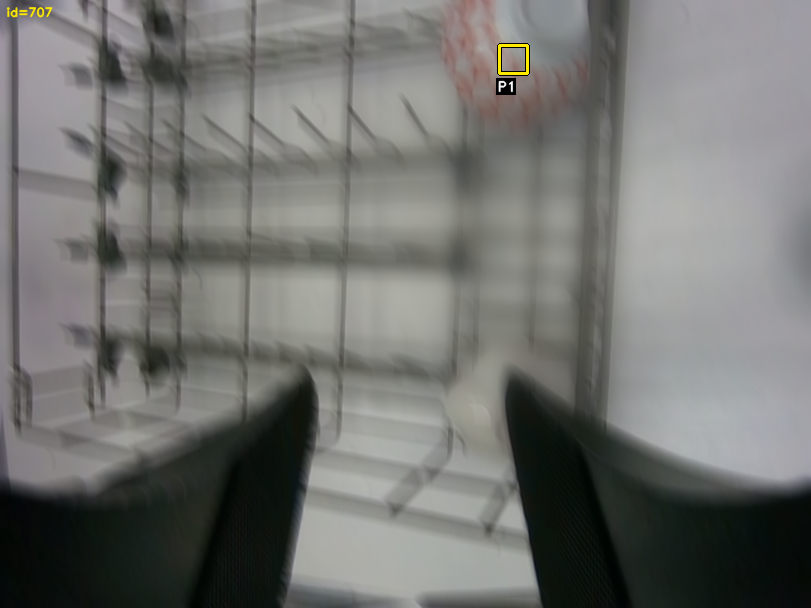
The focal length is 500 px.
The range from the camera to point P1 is 31.5 cm.
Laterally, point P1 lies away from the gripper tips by 6.3 cm right.
